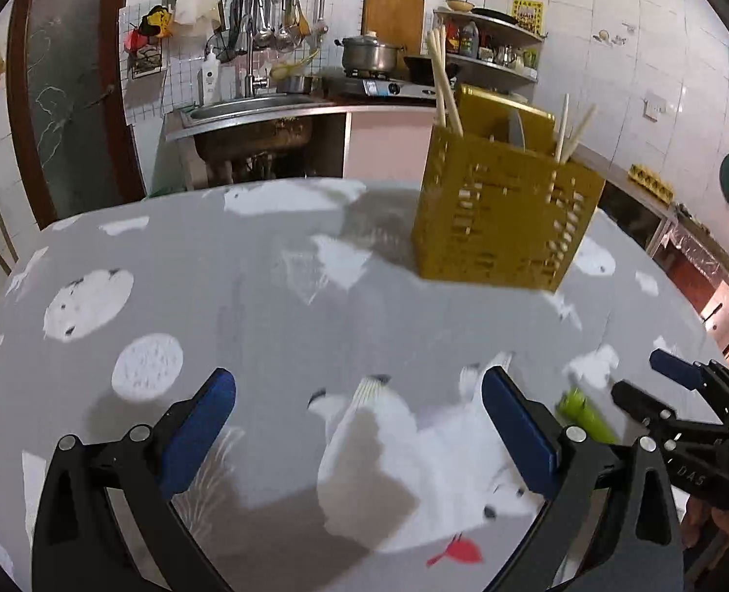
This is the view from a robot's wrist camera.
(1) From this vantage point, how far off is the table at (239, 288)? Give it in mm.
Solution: Approximately 229 mm.
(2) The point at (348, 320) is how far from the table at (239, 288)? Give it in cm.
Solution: Close to 9.3 cm.
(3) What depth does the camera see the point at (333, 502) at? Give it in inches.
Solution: Maybe 5.1 in.
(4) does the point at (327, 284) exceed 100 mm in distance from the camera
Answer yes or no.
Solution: yes
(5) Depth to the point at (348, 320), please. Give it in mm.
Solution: 219 mm, roughly.
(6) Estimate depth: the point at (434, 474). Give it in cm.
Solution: 14.3 cm or so.
